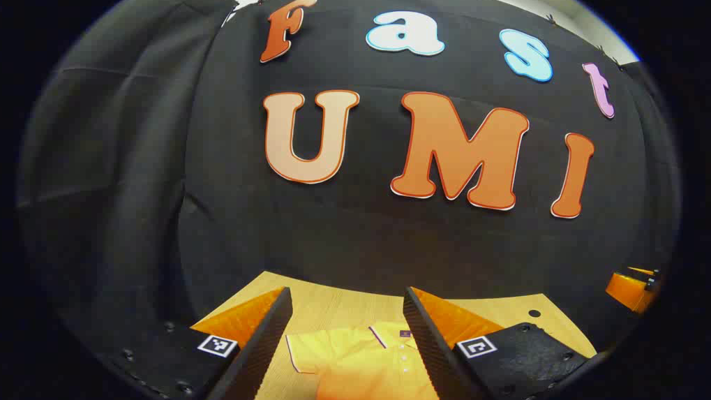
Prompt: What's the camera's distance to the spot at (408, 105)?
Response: approx. 0.543 m

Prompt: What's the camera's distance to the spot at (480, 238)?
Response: approx. 0.603 m

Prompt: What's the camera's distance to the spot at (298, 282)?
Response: approx. 0.750 m

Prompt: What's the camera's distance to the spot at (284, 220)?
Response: approx. 0.733 m

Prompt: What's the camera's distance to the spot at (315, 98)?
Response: approx. 0.611 m

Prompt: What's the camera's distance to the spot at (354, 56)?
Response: approx. 0.549 m

